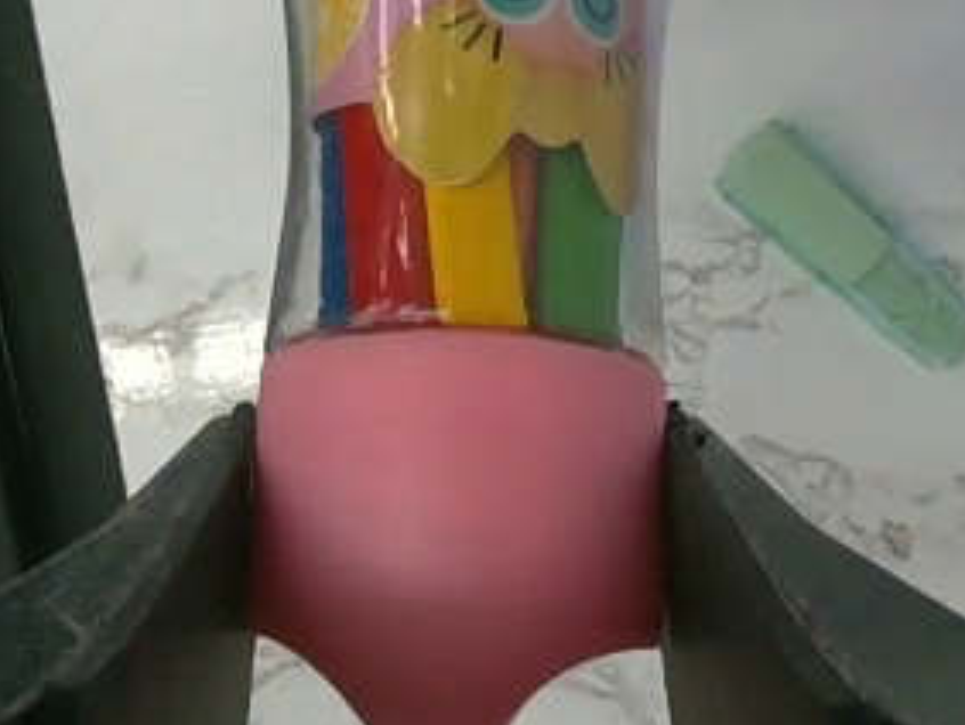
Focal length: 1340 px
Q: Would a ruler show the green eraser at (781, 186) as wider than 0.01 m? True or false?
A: true
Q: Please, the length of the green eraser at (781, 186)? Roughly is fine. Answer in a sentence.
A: That's around 0.09 m.
